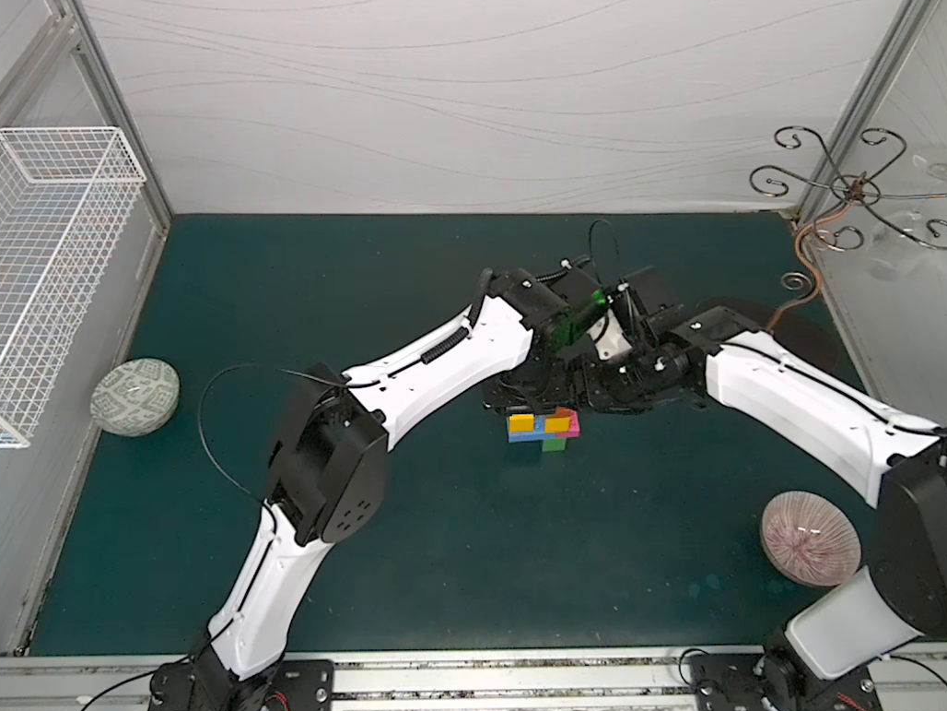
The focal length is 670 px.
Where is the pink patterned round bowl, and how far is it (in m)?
(812, 540), 0.847 m
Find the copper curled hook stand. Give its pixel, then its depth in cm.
(846, 194), 82.5 cm
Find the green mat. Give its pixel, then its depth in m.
(711, 526), 0.842 m
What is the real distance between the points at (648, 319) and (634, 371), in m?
0.07
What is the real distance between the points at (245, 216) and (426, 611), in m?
0.78
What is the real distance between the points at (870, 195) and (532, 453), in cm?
53.9
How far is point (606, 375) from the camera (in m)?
0.79
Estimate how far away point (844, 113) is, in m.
1.11
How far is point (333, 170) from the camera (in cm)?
120.8
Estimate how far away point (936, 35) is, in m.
0.95
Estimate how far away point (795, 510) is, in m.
0.86
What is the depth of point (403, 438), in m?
0.57
